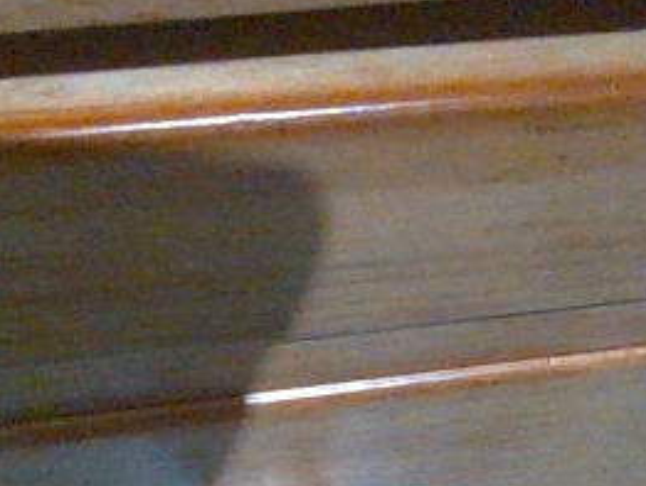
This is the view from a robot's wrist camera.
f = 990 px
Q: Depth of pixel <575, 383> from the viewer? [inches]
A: 4.1 inches
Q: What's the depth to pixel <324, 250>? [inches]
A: 2.9 inches
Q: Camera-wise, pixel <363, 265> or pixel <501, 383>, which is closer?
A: pixel <363, 265>
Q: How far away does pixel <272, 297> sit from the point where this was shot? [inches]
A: 3.1 inches
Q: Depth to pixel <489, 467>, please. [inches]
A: 4.6 inches
